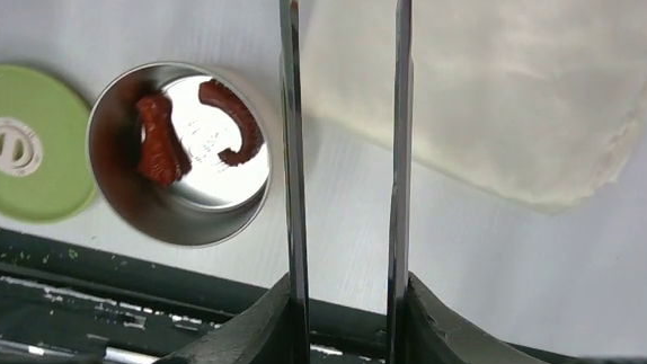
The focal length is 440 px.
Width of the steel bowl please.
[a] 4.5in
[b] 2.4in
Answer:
a
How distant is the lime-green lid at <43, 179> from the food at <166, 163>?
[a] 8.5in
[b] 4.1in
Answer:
b
